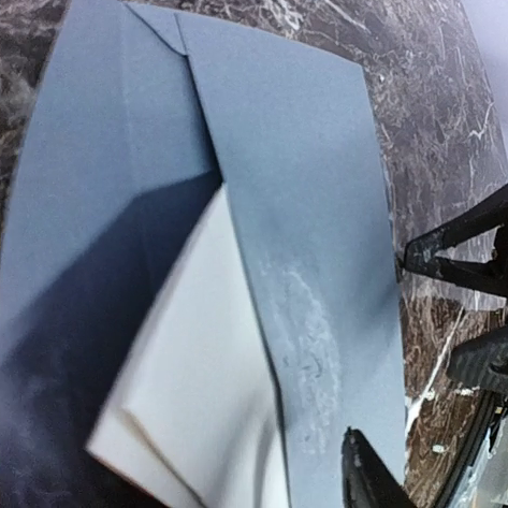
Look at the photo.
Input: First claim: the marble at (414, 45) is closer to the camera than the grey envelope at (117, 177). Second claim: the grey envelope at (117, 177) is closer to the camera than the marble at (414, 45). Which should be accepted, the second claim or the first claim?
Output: the second claim
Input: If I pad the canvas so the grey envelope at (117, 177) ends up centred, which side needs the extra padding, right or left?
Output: left
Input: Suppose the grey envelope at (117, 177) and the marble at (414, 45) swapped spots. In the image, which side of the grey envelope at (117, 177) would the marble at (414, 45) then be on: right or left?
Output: left
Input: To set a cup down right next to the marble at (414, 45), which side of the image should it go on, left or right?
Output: right
